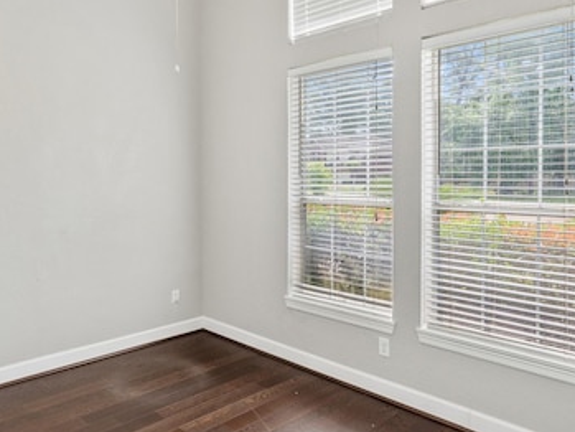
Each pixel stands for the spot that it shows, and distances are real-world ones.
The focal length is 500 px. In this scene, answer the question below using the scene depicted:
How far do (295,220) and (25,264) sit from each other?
75.0 inches

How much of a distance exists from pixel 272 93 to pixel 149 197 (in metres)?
1.28

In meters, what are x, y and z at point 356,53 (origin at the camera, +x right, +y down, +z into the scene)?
(0.43, -1.04, 3.16)

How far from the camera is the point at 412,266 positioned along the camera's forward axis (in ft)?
9.95

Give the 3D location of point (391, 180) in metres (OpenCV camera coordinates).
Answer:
(0.61, -0.23, 3.11)

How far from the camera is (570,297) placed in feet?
8.38

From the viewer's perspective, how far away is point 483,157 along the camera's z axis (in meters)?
2.75

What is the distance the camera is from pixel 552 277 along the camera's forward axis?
260cm

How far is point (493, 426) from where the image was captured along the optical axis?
2.78 m

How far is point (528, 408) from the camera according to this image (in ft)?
8.78

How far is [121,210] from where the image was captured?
369 centimetres

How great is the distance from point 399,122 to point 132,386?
7.73 ft

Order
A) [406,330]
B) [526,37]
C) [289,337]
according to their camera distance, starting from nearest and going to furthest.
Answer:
[526,37], [406,330], [289,337]

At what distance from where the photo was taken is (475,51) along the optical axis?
2726mm

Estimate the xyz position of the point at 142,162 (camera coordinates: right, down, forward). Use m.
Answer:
(-1.16, -0.43, 3.79)

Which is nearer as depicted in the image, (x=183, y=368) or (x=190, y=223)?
(x=183, y=368)

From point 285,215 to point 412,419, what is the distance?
151 centimetres

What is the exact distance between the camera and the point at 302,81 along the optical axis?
3.53 metres

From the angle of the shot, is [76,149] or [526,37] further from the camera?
[76,149]

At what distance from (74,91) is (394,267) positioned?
2.46 meters

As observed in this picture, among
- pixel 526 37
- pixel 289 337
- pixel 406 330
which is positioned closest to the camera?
pixel 526 37

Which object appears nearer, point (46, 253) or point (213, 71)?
point (46, 253)

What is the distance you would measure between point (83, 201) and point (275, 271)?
4.98 ft
